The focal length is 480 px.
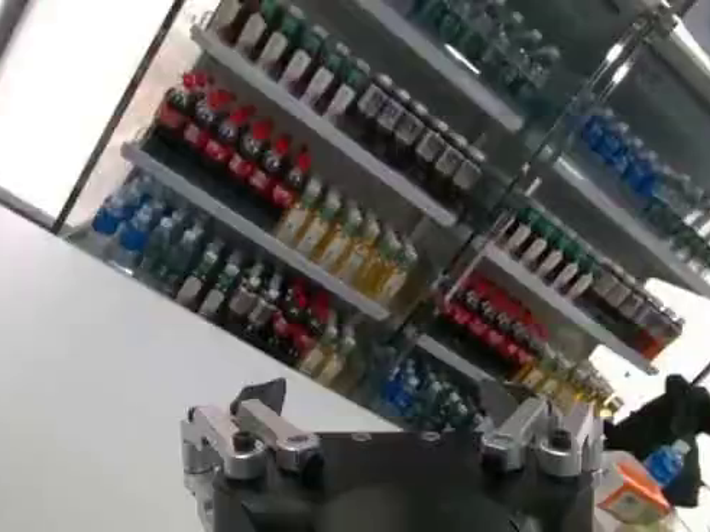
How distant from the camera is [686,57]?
50.42 inches

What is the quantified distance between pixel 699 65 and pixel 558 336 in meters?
1.101

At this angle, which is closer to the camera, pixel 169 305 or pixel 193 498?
pixel 193 498

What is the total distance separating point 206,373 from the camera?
1.800 ft

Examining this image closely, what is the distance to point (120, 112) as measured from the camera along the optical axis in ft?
3.849

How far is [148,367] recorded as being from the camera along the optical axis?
0.497 m

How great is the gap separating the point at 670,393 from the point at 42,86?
7.935ft

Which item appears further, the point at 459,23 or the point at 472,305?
the point at 472,305

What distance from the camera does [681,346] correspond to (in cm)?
226.8

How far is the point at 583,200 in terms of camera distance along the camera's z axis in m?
1.588

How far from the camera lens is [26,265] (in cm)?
51.2

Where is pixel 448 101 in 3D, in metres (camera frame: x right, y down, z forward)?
(0.316, -0.550, 1.603)

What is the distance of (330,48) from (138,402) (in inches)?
44.96

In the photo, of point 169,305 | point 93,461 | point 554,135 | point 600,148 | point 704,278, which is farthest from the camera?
point 704,278

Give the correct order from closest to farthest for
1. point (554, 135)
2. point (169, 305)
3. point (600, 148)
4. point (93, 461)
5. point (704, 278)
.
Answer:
point (93, 461) → point (169, 305) → point (554, 135) → point (600, 148) → point (704, 278)

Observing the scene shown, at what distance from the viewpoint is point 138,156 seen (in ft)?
4.216

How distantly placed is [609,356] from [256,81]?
1.709 metres

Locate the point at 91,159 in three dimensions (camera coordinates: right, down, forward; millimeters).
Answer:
(-660, -266, 1199)

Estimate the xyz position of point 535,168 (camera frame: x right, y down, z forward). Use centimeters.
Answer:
(49.3, -26.6, 129.7)

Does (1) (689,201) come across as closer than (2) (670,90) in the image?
No

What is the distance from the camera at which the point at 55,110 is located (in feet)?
5.944

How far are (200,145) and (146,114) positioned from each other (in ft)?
0.531

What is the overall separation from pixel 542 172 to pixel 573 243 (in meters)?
0.376
